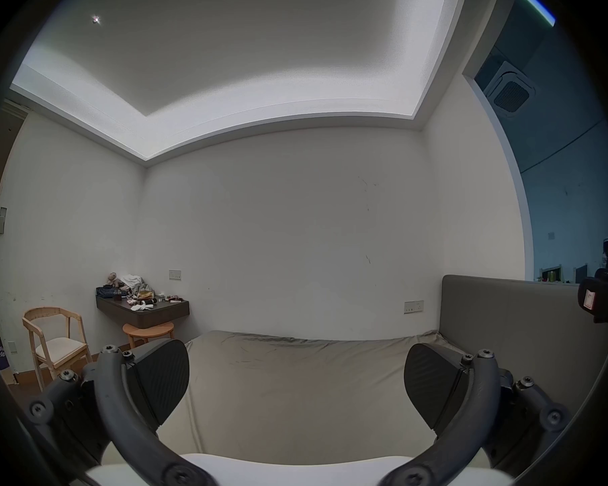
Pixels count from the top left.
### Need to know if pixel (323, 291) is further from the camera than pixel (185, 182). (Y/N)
N.

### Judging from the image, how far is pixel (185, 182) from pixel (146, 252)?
About 0.95 m.

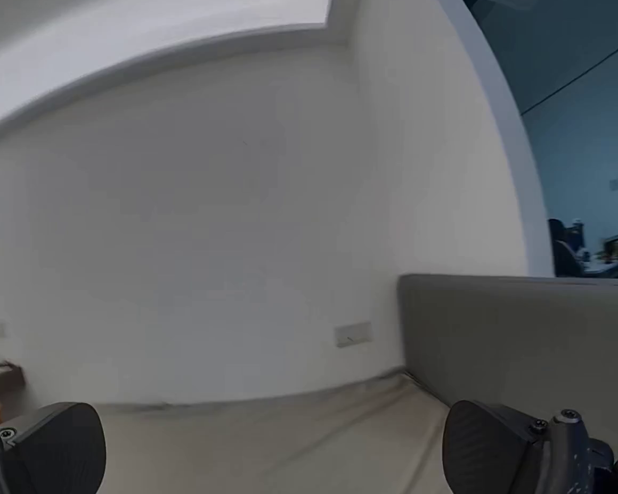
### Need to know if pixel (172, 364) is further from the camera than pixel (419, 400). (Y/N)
Y.

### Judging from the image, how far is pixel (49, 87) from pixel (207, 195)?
About 1.46 m.

